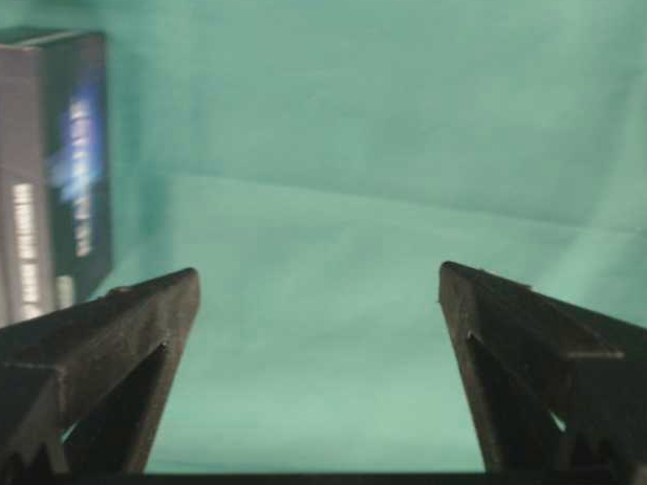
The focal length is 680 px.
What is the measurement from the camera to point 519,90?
1.214 feet

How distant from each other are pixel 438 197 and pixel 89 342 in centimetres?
31.1

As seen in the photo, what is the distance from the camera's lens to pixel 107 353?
0.110 meters

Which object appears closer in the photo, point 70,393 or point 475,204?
point 70,393

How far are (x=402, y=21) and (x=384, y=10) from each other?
0.011 m

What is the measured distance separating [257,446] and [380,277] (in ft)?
0.497

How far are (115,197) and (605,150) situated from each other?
0.924ft

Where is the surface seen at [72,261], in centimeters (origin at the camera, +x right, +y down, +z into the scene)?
(-13.0, 1.0, 35.2)

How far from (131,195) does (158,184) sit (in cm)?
1.8

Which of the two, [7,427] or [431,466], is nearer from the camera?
[7,427]

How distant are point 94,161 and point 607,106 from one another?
28.0 cm

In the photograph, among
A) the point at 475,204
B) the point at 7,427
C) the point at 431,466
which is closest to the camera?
the point at 7,427

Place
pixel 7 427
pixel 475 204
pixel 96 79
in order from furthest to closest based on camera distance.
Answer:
pixel 475 204
pixel 96 79
pixel 7 427

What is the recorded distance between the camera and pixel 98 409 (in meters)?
0.123

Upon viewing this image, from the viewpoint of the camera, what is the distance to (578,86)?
1.206 ft

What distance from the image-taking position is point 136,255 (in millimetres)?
418

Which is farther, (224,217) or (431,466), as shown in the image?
(431,466)

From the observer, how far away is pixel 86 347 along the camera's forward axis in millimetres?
102

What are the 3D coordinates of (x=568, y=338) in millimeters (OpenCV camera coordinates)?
(36, 14, 101)

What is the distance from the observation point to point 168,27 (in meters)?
0.368

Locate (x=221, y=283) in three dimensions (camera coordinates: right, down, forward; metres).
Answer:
(-0.063, 0.025, 0.421)

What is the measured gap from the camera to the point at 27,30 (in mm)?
349

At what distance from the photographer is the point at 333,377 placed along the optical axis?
17.34 inches
